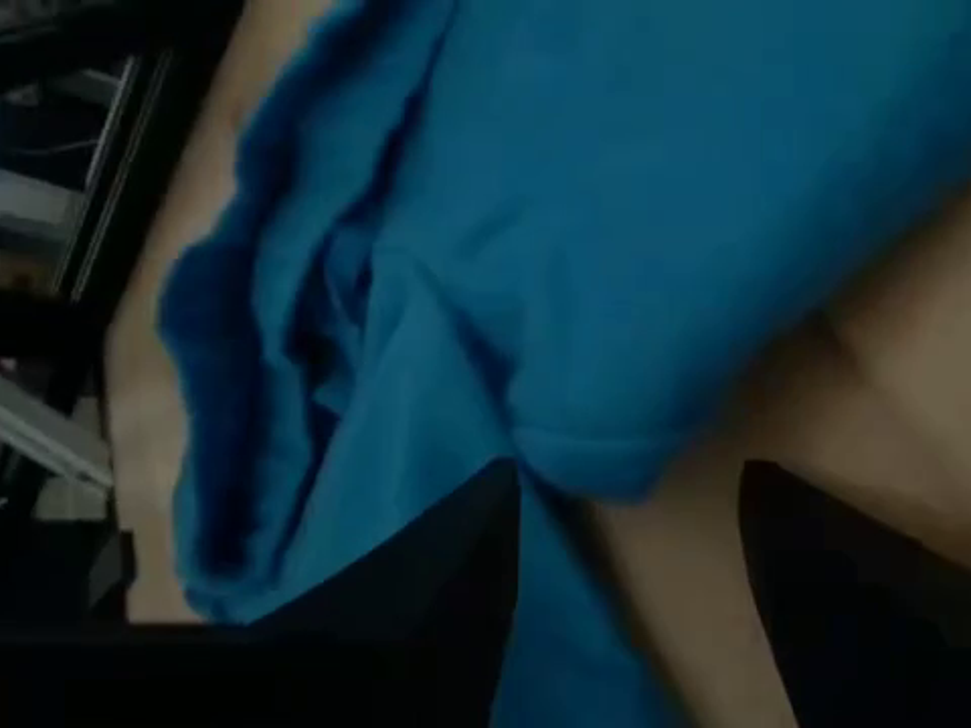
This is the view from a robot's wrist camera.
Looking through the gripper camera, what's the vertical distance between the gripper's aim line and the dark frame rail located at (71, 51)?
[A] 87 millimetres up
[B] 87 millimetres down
A

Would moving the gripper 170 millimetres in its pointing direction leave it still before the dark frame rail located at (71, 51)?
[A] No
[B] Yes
B

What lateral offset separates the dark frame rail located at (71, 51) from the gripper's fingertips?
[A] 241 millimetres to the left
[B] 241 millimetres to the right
A

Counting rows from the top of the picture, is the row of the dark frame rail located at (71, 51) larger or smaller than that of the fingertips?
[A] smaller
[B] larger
A

